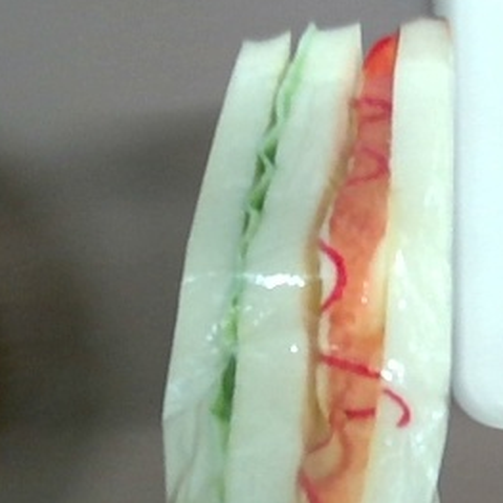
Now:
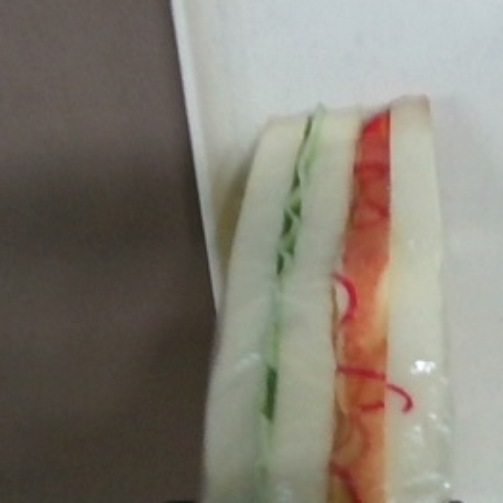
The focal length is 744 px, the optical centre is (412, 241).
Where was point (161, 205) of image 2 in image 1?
hidden
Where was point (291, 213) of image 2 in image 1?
moved
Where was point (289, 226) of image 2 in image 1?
moved
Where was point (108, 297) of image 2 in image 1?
hidden
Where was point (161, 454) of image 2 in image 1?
hidden
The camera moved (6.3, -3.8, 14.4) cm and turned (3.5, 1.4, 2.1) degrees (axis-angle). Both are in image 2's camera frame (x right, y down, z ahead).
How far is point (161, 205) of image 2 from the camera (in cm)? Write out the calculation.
In image 1: hidden, so can't triangulate
Depth: about 21.4 cm
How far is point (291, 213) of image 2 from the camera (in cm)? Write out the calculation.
In image 1: it moved, so can't triangulate
Depth: about 16.8 cm
